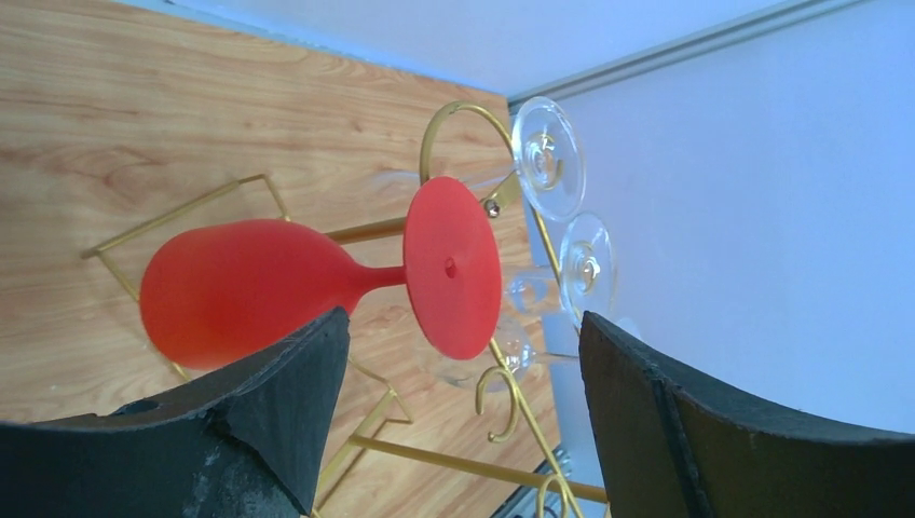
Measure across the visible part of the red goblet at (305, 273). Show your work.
True size ≈ 17.9 cm
Edges: (143, 280), (498, 266)
Size in pixels = √((498 - 143)² + (280 - 266)²) = 355 px
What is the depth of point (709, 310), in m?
0.79
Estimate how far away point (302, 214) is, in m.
0.52
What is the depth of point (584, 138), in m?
0.88
